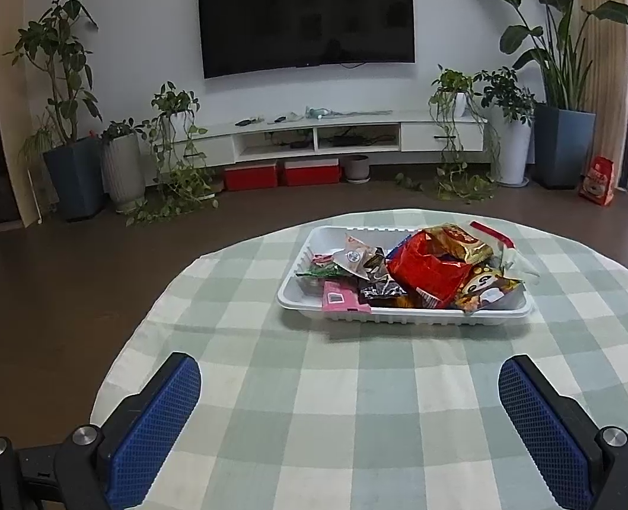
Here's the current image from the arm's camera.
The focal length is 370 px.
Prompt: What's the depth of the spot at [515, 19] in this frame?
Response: 1.76 metres

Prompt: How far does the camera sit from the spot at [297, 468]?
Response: 0.23 metres

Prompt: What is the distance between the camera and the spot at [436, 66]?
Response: 1.96 metres

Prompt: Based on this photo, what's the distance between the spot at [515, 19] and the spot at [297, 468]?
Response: 2.61 metres

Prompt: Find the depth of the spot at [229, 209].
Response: 2.06 metres

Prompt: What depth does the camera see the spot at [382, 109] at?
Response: 2.11 metres

